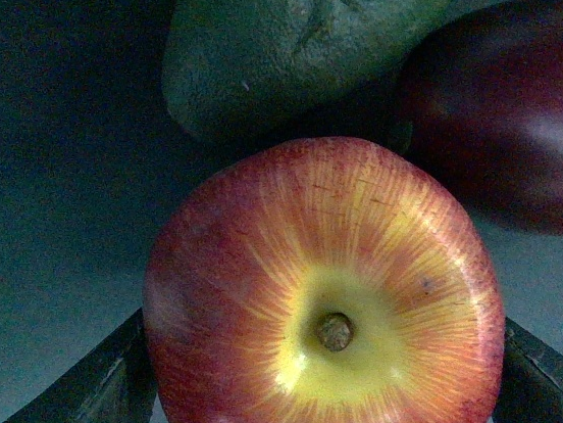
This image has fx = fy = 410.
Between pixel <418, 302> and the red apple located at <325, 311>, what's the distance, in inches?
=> 0.6 inches
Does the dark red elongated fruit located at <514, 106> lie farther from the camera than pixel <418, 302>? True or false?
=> True
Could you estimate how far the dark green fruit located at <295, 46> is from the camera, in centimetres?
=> 9.4 centimetres
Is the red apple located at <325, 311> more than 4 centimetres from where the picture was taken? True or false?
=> True
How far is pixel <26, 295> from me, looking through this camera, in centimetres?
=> 14.1 centimetres
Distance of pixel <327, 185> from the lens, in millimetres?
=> 69 millimetres
